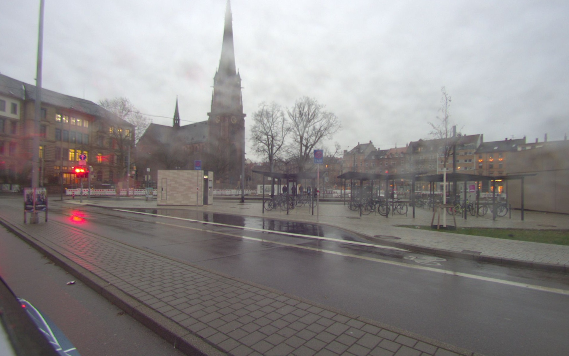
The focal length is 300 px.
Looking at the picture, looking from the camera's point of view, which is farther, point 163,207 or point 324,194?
point 324,194

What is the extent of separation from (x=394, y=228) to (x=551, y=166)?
16.6 metres

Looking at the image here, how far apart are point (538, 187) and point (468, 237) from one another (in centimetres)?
1777

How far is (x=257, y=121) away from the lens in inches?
2564

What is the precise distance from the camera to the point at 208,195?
24873 mm

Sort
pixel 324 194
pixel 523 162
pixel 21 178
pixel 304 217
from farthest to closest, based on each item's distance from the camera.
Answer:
1. pixel 21 178
2. pixel 324 194
3. pixel 523 162
4. pixel 304 217

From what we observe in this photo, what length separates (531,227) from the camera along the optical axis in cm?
1390

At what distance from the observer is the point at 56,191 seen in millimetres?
57953

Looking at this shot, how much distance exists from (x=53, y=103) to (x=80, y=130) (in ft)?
26.1

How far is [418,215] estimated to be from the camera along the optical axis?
18.4 metres

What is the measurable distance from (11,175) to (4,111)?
1441 centimetres

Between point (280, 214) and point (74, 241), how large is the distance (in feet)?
38.9

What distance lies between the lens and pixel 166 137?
3007 inches

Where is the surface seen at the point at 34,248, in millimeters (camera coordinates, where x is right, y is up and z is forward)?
(-5702, -1616, 6876)

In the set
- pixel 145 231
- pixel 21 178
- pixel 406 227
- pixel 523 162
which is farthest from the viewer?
pixel 21 178

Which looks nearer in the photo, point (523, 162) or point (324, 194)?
point (523, 162)

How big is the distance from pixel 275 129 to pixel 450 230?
61.9m

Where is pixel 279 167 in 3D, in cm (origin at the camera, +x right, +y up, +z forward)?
(-14, 238, 7354)

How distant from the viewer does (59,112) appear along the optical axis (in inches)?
2779

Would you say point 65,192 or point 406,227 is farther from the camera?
point 65,192

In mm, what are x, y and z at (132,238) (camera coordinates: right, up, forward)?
(-19703, -7933, 39502)

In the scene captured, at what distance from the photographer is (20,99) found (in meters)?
63.4

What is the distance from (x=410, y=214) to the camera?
19408 mm
